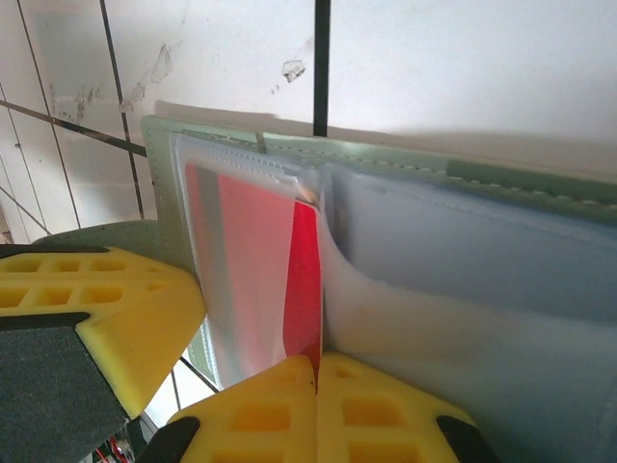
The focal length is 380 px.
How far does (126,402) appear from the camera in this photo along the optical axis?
0.105 metres

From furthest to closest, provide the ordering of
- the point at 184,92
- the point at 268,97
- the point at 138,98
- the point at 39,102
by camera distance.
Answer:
the point at 39,102, the point at 138,98, the point at 184,92, the point at 268,97

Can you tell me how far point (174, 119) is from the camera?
0.119 metres

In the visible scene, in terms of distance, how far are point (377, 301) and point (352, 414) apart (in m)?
0.021

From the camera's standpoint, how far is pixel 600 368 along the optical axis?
5.1 cm

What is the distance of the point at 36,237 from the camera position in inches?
14.09

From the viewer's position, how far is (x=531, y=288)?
5.4 cm

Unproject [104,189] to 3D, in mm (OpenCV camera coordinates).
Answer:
(-99, -22, 185)

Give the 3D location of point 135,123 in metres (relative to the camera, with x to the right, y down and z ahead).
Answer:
(-0.064, -0.041, 0.139)

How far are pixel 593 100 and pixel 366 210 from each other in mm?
35

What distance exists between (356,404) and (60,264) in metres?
0.105

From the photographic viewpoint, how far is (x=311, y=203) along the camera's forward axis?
0.076m

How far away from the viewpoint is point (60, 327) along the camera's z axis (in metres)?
0.092

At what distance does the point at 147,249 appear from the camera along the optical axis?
0.474 feet

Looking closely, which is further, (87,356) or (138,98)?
(138,98)

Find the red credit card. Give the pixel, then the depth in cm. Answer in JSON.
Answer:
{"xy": [304, 290], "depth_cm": 8.5}

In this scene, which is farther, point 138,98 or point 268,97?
point 138,98

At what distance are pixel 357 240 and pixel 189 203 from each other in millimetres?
61
